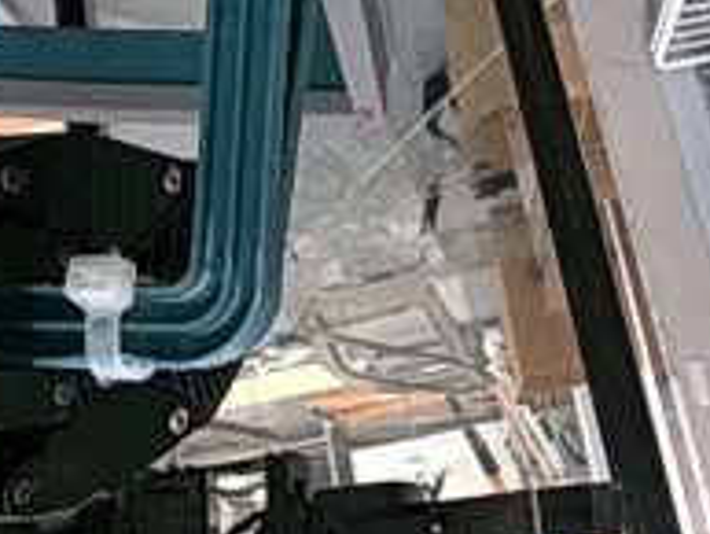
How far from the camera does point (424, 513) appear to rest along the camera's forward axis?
0.371 meters

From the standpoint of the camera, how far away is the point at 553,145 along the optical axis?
609 millimetres

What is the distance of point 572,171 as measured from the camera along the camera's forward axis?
0.597 metres

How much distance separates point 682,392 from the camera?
21.57 inches

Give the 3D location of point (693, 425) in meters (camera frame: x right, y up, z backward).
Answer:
(0.243, -0.114, -0.536)

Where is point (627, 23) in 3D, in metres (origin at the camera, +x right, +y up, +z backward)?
(0.225, 0.203, -0.640)

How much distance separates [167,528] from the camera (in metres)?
0.440

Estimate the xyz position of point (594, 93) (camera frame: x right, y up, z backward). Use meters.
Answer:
(0.199, 0.145, -0.647)

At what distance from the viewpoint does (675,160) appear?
1.958ft

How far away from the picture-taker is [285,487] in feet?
1.411

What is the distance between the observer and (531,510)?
34.8 centimetres

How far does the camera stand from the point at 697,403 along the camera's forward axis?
540 mm
